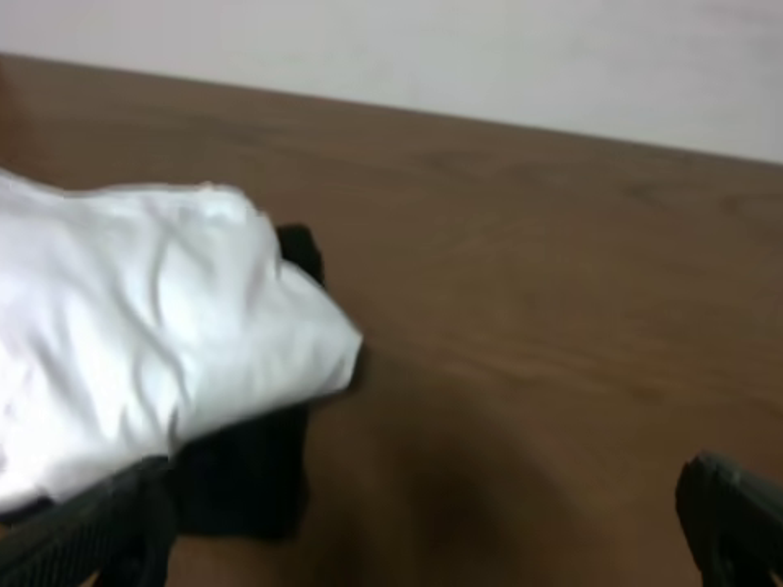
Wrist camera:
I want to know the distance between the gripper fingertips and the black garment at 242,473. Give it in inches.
Approx. 7.2 in
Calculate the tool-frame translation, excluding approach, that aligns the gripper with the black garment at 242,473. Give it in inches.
Left 3.5 in; down 4.4 in
